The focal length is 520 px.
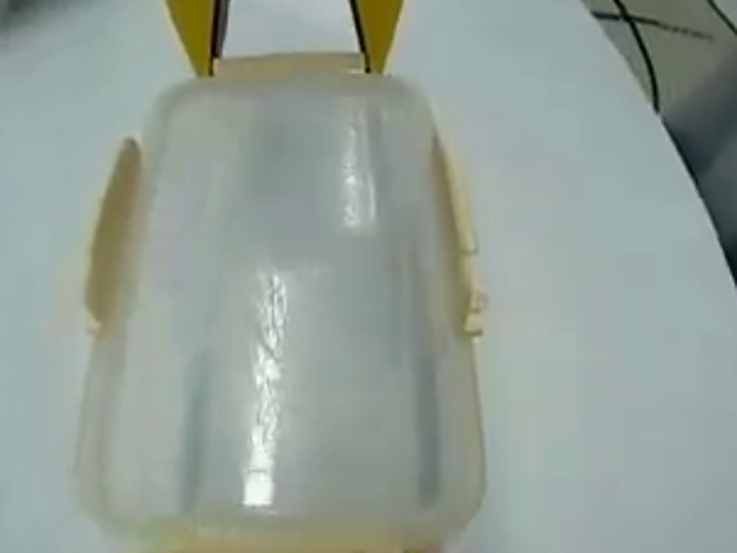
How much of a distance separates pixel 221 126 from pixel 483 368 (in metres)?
0.154

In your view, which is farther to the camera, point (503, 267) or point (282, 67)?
point (503, 267)

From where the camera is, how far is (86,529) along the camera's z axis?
191 mm

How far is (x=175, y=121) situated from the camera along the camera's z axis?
7.04 inches

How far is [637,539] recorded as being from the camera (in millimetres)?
188

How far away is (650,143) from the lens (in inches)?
12.39

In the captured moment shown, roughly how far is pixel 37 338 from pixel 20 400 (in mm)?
37

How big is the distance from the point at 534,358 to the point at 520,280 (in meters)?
0.043

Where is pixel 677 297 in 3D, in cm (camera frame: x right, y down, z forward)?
(17.3, 0.8, 25.2)

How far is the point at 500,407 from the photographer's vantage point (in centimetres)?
22.3

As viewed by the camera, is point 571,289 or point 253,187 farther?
point 571,289

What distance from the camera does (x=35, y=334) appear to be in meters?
0.245

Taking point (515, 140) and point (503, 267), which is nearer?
point (503, 267)

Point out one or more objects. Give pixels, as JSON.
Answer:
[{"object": "food container", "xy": [277, 316]}]

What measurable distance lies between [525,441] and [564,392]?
0.102 ft

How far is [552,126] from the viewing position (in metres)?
0.319

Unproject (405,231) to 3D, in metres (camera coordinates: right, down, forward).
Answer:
(0.012, -0.015, 0.171)

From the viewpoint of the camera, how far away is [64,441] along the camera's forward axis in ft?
0.699
